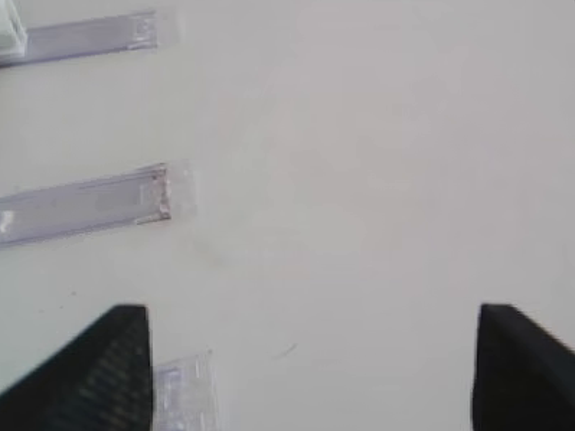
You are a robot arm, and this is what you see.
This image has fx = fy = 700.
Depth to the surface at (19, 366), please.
34.8 cm from the camera.
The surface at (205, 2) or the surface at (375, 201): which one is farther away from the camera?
The surface at (205, 2), it's more distant.
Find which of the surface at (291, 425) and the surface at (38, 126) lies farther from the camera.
The surface at (38, 126) is farther.
